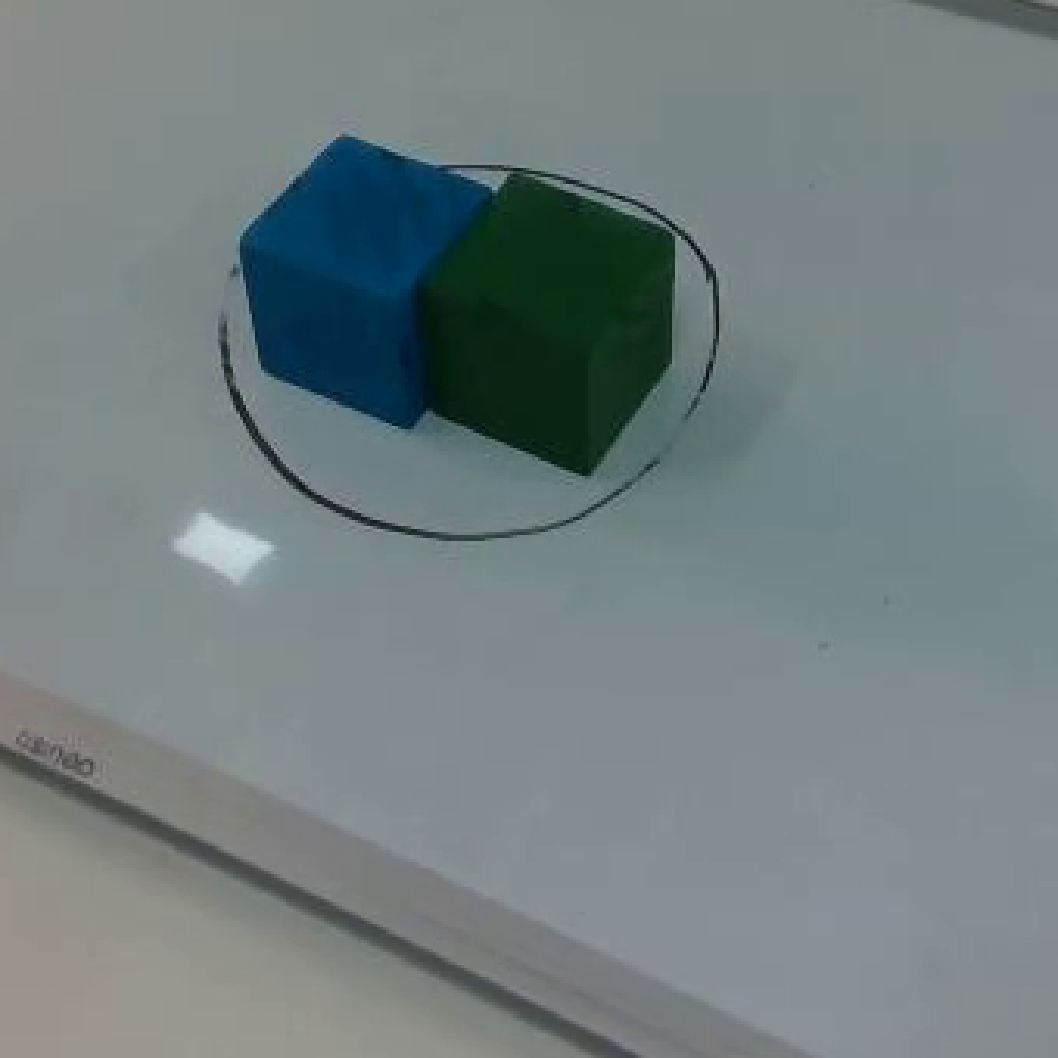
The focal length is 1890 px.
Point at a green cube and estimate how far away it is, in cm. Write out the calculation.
Location: (555, 331)
Endpoints: (500, 439), (597, 203)
Size in pixels = √((597 − 500)² + (439 − 203)²) = 255 px
Physical size ≈ 6.7 cm
Depth = focal length × physical size ÷ size in pixels = 1890 × 6.7 ÷ 255 = 49.7 cm
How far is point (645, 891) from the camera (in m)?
0.422
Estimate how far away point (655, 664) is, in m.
0.463
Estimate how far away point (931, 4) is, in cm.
64.1
